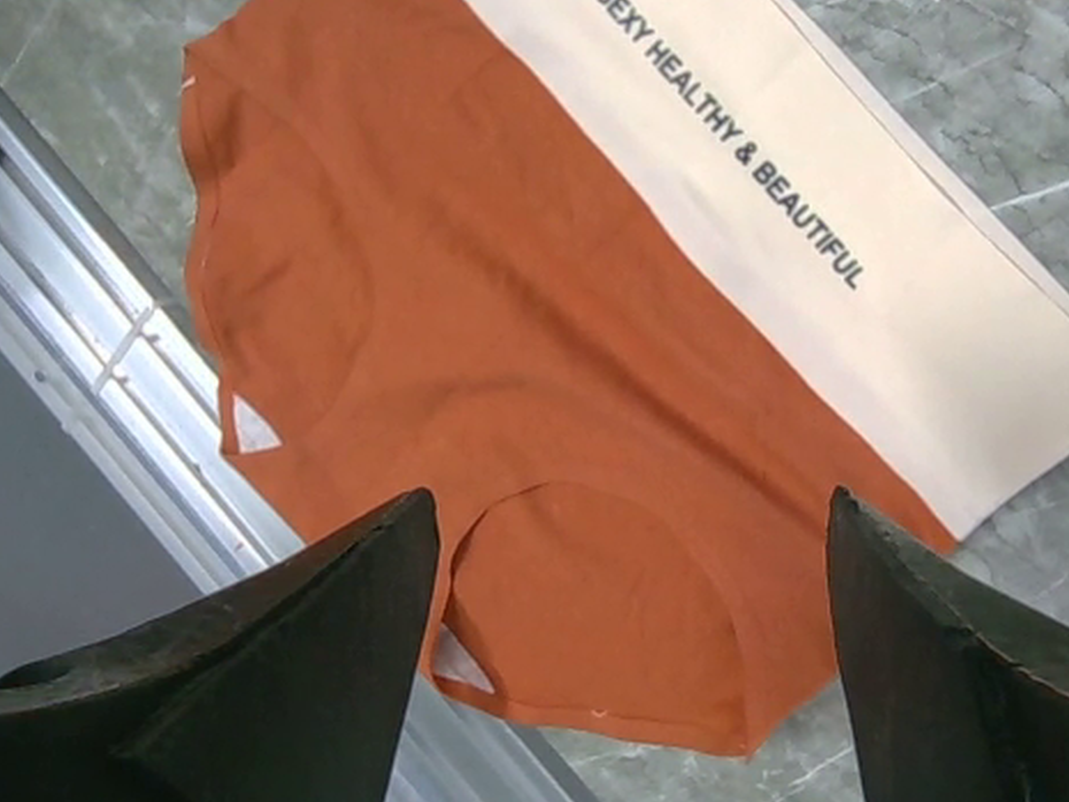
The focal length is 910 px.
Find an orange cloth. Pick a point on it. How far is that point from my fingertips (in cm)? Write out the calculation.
Where the fingertips would meet: at (626, 514), depth ≈ 14.9 cm
Orange cloth: at (435, 286), depth ≈ 33.5 cm
Forward = object depth − fingertip depth = 33.5 − 14.9 = 18.6 cm
Right of the fingertips ≈ -7.7 cm
Down from the fingertips ≈ -6.1 cm
Total distance = √(forward² + right² + down²) = √(18.6² + (-7.7)² + (-6.1)²) = 21.0 cm
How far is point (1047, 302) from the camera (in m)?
0.273
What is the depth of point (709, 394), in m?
0.312
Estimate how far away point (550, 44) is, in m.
0.301
